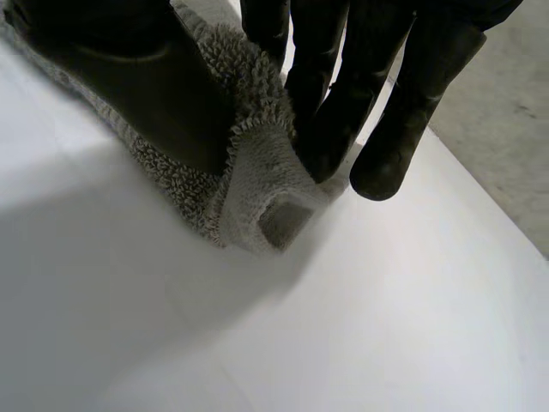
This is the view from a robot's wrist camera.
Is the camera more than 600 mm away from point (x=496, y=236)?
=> No
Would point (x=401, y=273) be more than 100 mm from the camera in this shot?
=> Yes
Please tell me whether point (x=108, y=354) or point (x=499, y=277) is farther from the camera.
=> Point (x=499, y=277)
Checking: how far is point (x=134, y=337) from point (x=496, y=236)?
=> Roughly 487 mm
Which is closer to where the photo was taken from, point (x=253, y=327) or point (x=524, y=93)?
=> Point (x=253, y=327)
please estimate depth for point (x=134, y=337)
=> Roughly 166 mm
